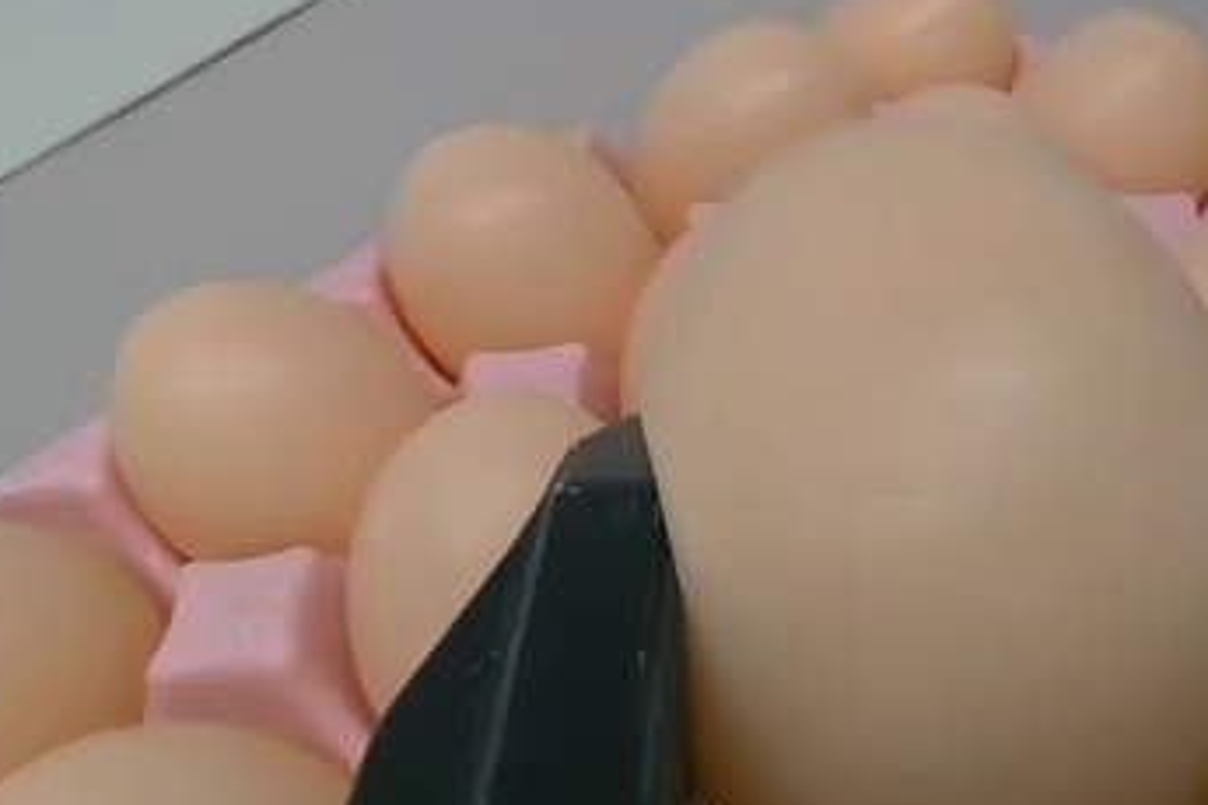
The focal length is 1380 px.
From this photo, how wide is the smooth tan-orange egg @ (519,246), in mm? Around 39 mm, I'd say.
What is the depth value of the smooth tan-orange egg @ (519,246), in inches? I'd estimate 7.8 in.
